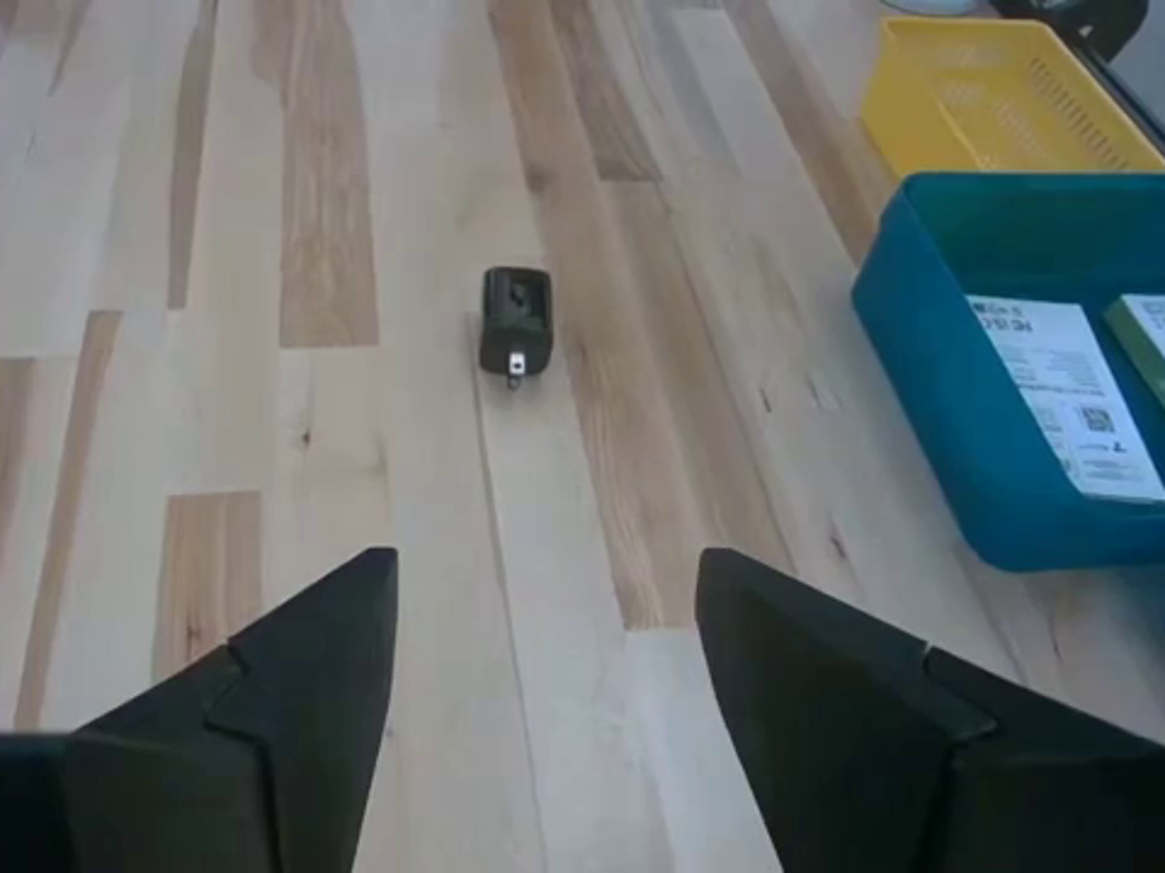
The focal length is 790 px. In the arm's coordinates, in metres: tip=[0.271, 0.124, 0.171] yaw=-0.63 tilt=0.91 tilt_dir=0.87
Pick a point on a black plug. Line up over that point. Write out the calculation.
Black plug: pixel (518, 321)
Where the gripper would land: (451, 785)
Error right in the picture ≈ 0.023 m
Error up in the picture ≈ 0.186 m
Picture right, in the arm's axes = (cos(yaw), sin(yaw)) = (cos(-0.63), sin(-0.63)) = (0.808, -0.589)
Picture up, in the arm's axes = (-sin(yaw), cos(yaw)) = (0.589, 0.808)
Move = error right × picture right + error up × picture up = 0.023 × (0.808, -0.589) + 0.186 × (0.589, 0.808) = (0.128, 0.137) m
Goal = tip + move = (0.271, 0.124) + (0.128, 0.137) = (0.399, 0.261) m
Length of the move = √(0.128² + 0.137²) = 0.187 m
Lined up before moving (within 0.02 m)? 0.187 ≥ 0.02, so no
